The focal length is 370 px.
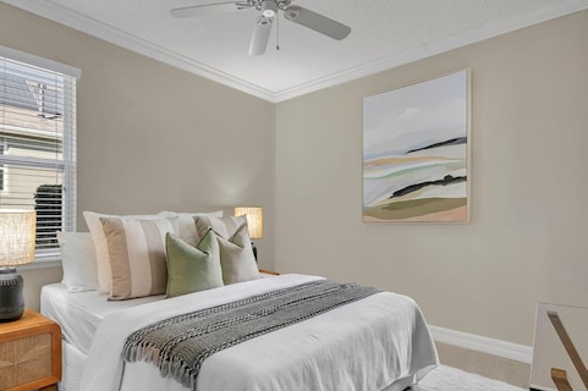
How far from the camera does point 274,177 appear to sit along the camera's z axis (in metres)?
4.76

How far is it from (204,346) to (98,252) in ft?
4.27

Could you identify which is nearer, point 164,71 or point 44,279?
point 44,279

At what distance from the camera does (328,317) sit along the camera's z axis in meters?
1.93

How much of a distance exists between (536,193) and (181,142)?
3081mm

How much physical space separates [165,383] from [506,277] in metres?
2.81

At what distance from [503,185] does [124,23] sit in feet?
10.9

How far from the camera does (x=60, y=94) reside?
109 inches

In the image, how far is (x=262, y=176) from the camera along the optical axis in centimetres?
458

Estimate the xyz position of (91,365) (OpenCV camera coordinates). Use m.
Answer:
(-0.99, 0.83, 1.69)

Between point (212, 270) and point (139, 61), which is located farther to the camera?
point (139, 61)

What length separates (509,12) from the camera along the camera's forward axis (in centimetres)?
306

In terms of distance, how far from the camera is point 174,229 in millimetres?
2673

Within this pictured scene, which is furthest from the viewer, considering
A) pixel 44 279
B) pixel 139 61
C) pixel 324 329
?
pixel 139 61

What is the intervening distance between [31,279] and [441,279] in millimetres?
3365

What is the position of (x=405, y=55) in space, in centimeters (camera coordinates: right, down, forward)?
(103, -131, 369)

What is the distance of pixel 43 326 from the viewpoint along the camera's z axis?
206 centimetres

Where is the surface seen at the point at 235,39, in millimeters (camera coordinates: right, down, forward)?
(-526, -1361, 3289)

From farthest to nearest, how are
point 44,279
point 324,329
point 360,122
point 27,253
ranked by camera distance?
point 360,122, point 44,279, point 27,253, point 324,329

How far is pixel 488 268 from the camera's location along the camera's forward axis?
3228 millimetres

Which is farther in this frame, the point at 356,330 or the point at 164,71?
the point at 164,71

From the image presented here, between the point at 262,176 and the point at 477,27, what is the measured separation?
257 cm

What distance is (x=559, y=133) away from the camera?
2.97 metres
